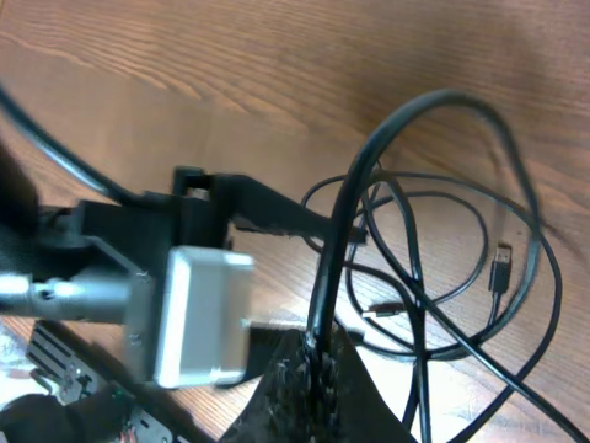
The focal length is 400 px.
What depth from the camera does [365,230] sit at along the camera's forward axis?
40.7 centimetres

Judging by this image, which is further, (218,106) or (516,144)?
(218,106)

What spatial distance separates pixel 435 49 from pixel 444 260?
0.205 m

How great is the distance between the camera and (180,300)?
116 millimetres

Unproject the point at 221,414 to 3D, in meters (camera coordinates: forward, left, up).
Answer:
(0.475, 0.087, -0.228)

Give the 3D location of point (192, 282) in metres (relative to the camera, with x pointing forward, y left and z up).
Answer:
(0.118, 0.030, -0.018)

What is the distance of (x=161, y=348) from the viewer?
115 mm

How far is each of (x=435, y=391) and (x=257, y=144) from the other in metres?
0.321

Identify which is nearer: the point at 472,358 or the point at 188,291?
the point at 188,291

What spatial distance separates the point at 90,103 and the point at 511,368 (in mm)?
638

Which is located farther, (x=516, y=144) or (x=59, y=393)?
(x=59, y=393)

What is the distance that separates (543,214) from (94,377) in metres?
0.563

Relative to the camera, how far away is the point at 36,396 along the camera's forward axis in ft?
1.475

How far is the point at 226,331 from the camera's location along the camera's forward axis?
123 mm

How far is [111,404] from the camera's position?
1.643ft

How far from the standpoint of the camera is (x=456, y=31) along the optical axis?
37.7 cm

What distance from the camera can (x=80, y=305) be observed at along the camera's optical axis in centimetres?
18.3

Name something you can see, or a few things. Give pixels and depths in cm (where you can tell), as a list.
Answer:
- table (272, 289): 45.2 cm
- thick black cable strand (333, 271)
